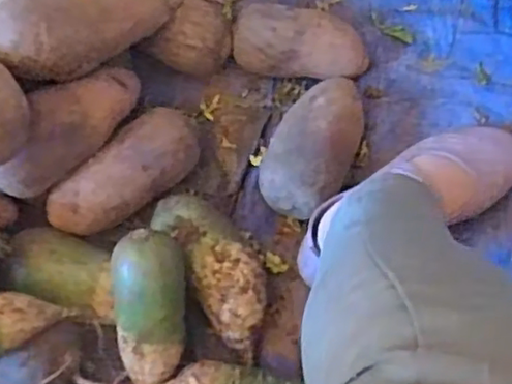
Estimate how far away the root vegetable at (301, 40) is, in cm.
69.0
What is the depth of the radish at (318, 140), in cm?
65.1
